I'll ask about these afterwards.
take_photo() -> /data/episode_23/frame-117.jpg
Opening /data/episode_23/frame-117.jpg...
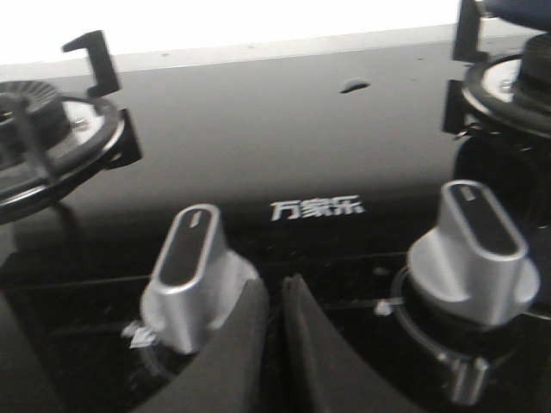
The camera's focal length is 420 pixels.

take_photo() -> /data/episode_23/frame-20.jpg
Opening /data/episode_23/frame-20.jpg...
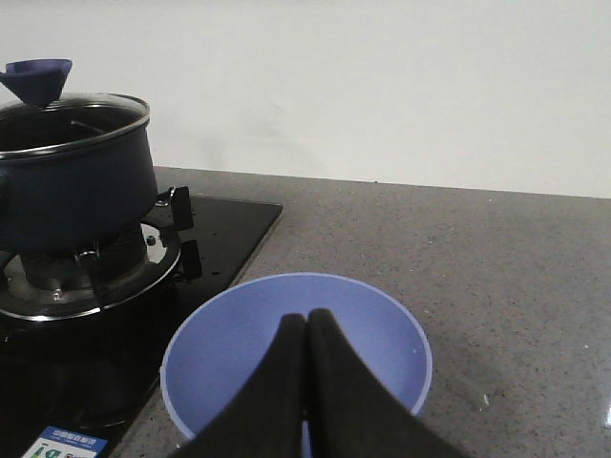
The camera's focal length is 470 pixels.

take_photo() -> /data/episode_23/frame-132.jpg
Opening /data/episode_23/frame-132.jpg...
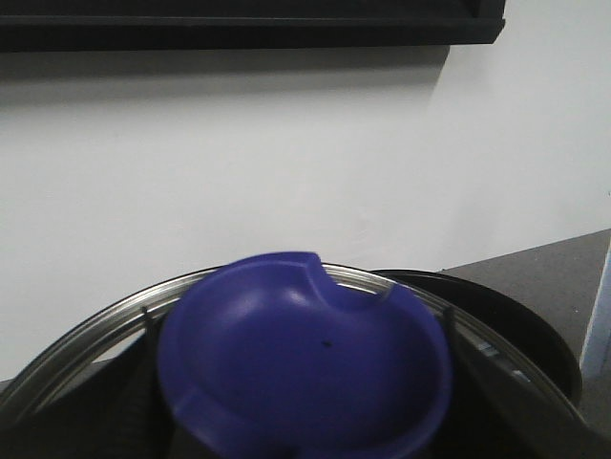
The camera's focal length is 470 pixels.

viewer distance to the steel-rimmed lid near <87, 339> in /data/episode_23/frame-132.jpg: 15.4 cm
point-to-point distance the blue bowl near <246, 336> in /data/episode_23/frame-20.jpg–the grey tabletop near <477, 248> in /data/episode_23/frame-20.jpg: 27.7 cm
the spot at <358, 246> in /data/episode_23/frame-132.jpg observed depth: 56.6 cm
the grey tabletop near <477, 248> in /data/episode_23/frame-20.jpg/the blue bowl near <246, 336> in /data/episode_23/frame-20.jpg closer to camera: the blue bowl
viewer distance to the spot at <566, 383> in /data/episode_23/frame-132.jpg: 28.2 cm
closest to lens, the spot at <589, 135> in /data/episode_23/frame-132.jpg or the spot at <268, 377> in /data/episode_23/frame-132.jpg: the spot at <268, 377> in /data/episode_23/frame-132.jpg
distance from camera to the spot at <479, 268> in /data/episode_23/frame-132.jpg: 64.1 cm
